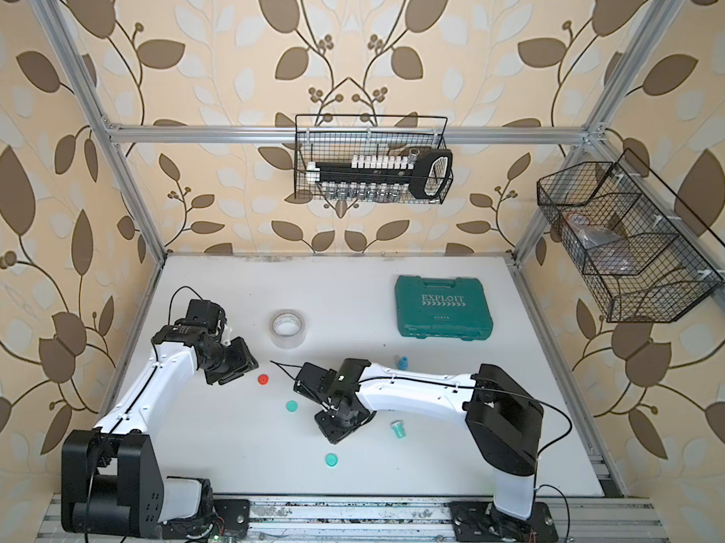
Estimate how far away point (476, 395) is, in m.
0.50
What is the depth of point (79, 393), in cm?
86.8
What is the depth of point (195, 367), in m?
0.60
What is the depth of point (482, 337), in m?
1.01
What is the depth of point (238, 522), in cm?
75.0
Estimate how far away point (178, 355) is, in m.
0.57
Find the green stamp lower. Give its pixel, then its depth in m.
(398, 426), 0.868 m
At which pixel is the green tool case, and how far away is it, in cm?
(425, 307), 104.3 cm
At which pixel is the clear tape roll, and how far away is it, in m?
(287, 328), 1.043 m
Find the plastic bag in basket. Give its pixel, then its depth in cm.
(608, 252), 71.3 cm
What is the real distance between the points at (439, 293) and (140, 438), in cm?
84.7
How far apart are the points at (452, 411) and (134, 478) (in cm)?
39.1
